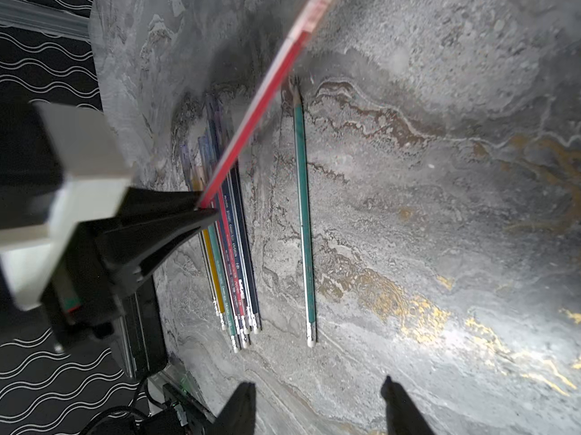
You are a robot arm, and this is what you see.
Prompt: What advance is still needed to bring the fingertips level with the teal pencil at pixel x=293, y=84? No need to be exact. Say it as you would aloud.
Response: seventeen centimetres

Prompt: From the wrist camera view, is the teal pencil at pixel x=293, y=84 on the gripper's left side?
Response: yes

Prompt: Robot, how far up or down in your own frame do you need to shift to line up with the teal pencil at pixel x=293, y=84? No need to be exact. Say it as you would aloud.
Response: up: eight centimetres

